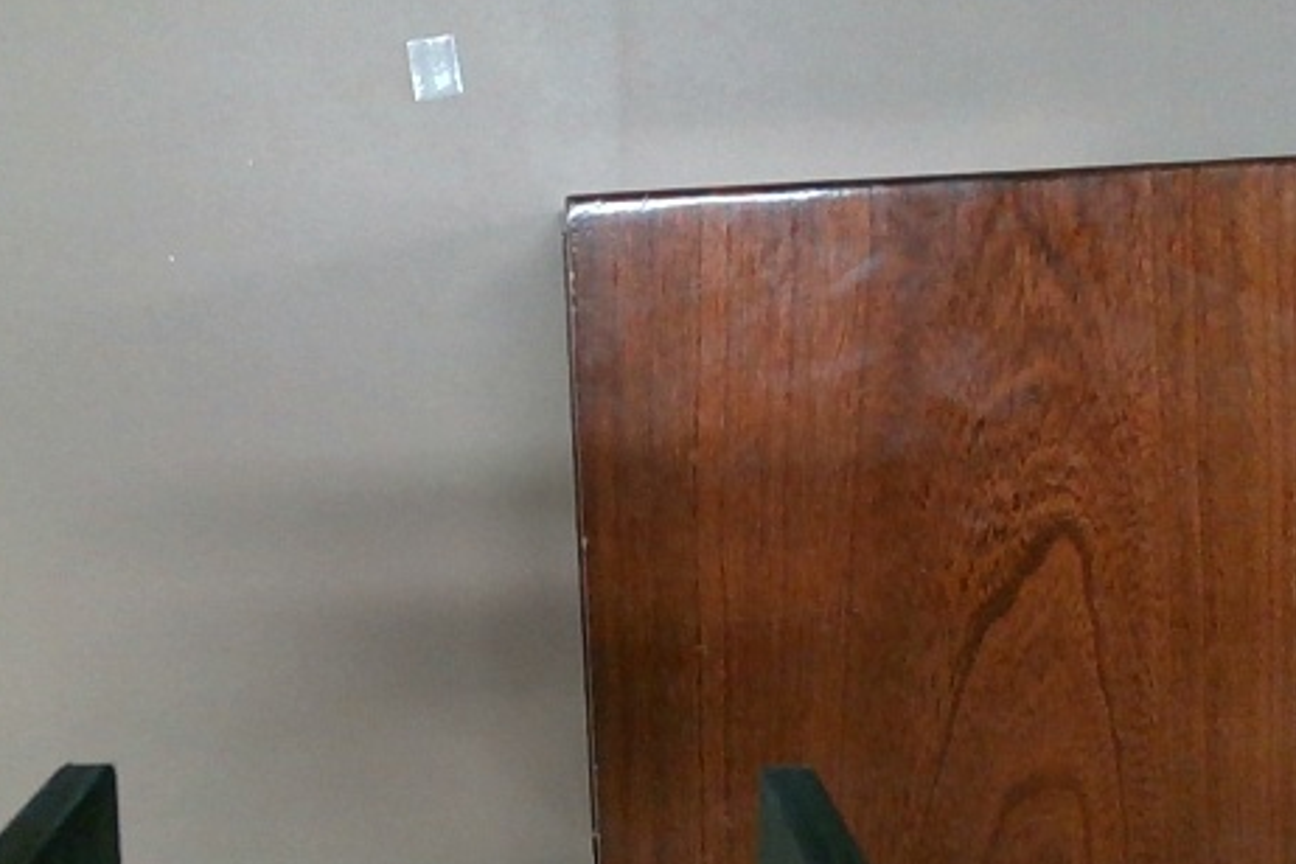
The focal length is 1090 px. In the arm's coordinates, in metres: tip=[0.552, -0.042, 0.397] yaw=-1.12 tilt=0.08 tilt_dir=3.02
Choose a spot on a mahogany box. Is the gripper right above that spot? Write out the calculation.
Mahogany box: pixel (977, 596)
Spot straight below the gripper: (520, 384)
Gap right in the image ≈ 0.156 m
Gap up in the image ≈ -0.041 m
Image right, in the arm's axes = (cos(yaw), sin(yaw)) = (cos(-1.12), sin(-1.12)) = (0.436, -0.900)
Image up, in the arm's axes = (-sin(yaw), cos(yaw)) = (0.900, 0.436)
Move = gap right × image right + gap up × image up = 0.156 × (0.436, -0.900) + (-0.041) × (0.900, 0.436) = (0.031, -0.158) m
Goal = tip + move = (0.552, -0.042) + (0.031, -0.158) = (0.583, -0.200) m
Distance to move = √(0.031² + (-0.158)²) = 0.161 m
Lined up (within 0.02 m)? 0.161 ≥ 0.02, so no
